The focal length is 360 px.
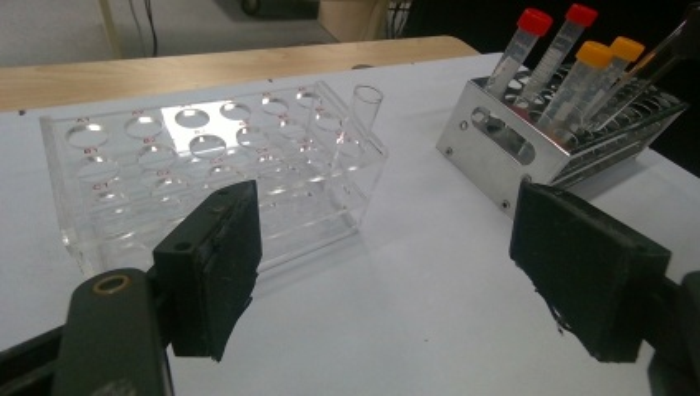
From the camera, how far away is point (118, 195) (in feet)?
0.493

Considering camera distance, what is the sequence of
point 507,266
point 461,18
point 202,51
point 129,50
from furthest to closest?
1. point 202,51
2. point 129,50
3. point 461,18
4. point 507,266

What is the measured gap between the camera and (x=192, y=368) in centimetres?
17.4

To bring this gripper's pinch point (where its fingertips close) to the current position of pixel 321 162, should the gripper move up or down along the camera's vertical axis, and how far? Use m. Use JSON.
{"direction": "up", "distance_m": 0.021}

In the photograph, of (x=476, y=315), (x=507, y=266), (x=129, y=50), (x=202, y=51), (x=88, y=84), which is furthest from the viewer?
(x=202, y=51)

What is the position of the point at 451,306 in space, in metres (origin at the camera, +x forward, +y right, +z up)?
(0.230, 0.065, -0.069)

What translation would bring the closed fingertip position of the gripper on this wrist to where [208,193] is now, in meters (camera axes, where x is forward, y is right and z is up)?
(0.050, -0.073, 0.004)

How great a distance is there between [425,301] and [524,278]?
85 millimetres

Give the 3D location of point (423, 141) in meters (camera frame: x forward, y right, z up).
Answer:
(0.352, 0.072, 0.056)

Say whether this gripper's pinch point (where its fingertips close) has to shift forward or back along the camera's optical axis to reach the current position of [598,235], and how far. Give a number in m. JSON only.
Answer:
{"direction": "back", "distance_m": 0.042}

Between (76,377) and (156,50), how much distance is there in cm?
173.7

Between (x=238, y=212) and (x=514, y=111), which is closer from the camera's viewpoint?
(x=238, y=212)

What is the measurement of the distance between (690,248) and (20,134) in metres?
0.555

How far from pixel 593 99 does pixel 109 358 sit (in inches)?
13.80

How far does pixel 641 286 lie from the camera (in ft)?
0.209

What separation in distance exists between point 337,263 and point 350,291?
2.1 centimetres

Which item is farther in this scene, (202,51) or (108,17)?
(202,51)

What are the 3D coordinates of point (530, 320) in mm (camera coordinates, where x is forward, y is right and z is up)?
(235, 119, -81)

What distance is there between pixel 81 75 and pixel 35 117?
10.0 cm

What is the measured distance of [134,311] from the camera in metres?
0.055

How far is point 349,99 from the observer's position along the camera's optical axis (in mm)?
375

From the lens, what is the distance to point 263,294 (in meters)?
0.209

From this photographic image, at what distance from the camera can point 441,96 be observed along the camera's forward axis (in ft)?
1.388

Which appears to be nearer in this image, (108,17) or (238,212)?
(238,212)

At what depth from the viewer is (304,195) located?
0.205m

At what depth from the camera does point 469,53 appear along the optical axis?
59.1 cm

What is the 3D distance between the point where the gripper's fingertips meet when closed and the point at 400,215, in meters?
0.168
